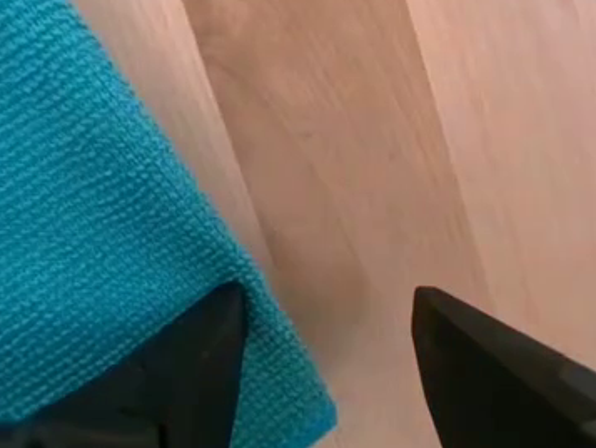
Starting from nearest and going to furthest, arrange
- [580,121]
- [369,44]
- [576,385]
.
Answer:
[576,385] → [369,44] → [580,121]

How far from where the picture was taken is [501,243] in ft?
0.437

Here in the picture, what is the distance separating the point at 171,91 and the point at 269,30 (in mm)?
24

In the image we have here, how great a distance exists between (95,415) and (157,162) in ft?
0.168

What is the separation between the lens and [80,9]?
0.314 ft

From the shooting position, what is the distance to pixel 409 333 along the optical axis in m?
0.126

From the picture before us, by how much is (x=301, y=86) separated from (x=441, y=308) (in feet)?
0.171

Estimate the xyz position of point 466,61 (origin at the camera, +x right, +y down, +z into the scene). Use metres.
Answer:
(0.039, -0.037, 0.125)

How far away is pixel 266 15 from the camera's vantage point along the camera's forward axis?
0.354 ft

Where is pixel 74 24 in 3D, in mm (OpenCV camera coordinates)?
(-38, -34, 90)

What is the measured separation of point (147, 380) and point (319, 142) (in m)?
0.064

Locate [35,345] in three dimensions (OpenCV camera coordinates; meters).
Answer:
(-0.047, 0.021, 0.094)

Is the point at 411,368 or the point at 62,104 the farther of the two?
the point at 411,368

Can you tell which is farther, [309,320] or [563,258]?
[563,258]

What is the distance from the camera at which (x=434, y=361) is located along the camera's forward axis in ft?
0.313

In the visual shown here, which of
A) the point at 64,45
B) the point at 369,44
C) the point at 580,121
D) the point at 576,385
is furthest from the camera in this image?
the point at 580,121

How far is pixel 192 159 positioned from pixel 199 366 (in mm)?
45

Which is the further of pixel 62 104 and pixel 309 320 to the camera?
pixel 309 320

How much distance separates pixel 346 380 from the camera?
121mm

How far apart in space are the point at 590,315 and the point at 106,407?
13.1 centimetres

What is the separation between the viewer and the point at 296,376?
11.1cm

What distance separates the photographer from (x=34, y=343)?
0.094 meters

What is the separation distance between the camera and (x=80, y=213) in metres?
0.095
